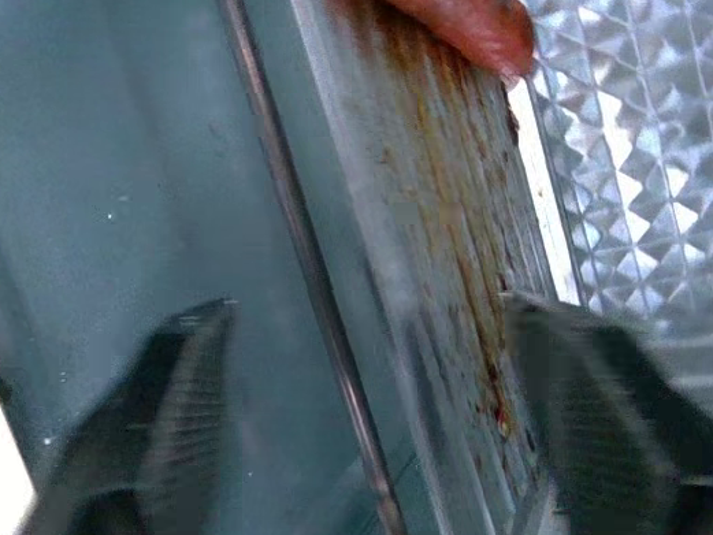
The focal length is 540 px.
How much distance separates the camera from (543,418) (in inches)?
3.67

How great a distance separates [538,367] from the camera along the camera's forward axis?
0.095m

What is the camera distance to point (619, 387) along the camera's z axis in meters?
0.072

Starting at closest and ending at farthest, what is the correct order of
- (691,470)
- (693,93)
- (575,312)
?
(691,470) < (575,312) < (693,93)

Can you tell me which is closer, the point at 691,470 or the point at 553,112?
the point at 691,470

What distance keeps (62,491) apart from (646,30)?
0.808 ft

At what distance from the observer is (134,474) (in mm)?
61

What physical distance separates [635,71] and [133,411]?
231 mm

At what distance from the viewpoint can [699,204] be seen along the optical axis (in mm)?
223

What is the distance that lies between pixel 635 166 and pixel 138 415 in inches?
8.93

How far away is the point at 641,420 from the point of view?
68 mm

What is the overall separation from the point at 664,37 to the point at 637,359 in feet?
0.625

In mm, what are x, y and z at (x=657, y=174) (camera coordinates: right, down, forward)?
(124, -38, 229)

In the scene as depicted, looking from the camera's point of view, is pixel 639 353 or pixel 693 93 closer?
pixel 639 353

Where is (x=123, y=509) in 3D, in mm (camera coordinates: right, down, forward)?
(-26, 27, 59)

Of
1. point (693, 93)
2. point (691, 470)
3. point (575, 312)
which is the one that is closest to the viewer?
point (691, 470)

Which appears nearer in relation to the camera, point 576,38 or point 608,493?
point 608,493

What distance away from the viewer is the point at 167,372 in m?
0.075

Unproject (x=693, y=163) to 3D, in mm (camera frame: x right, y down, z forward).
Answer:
(134, -41, 222)

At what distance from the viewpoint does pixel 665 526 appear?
63mm

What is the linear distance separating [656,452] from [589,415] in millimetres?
13

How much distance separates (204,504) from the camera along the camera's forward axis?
0.074 m
